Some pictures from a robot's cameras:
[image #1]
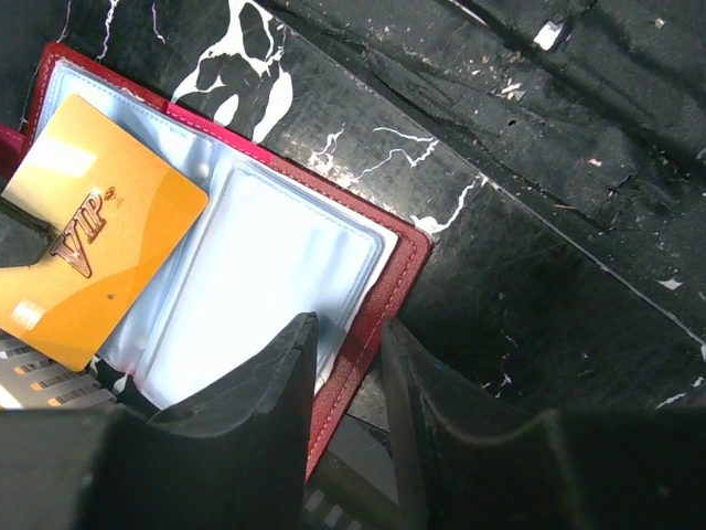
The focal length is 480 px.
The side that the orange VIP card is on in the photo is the left.
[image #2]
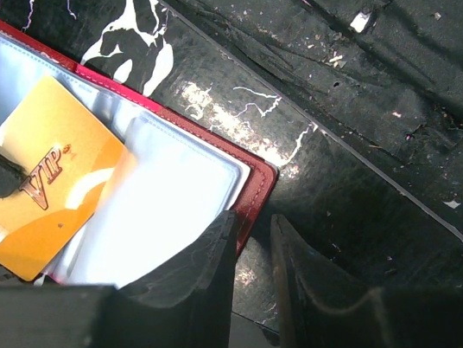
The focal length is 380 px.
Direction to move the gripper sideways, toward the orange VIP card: left.
